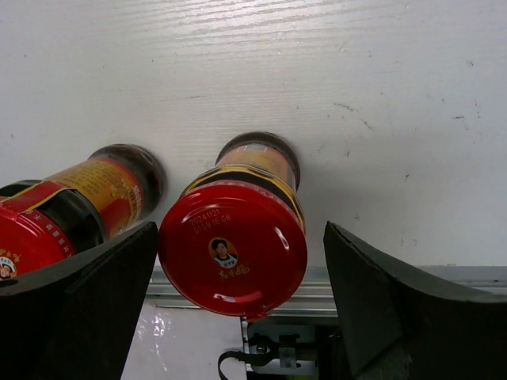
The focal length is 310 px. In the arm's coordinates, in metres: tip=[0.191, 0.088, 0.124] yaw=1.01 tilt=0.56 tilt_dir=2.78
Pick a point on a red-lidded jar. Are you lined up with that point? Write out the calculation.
Red-lidded jar: pixel (234, 247)
Where the gripper would land: (240, 229)
Gap right in the image: about 0.002 m
Gap up in the image: about 0.001 m
Image right, in the arm's axes = (cos(yaw), sin(yaw)) = (cos(1.01), sin(1.01)) = (0.532, 0.847)
Image up, in the arm's axes = (-sin(yaw), cos(yaw)) = (-0.847, 0.532)
Move = gap right * image right + gap up * image up = 0.002 * (0.532, 0.847) + 0.001 * (-0.847, 0.532) = (0.000, 0.002) m
Target = tip + move = (0.191, 0.088) + (0.000, 0.002) = (0.191, 0.090) m
Distance to move = sqrt(0.000^2 + 0.002^2) = 0.002 m
Lined up (within 0.02 m)? 0.002 < 0.02, so yes
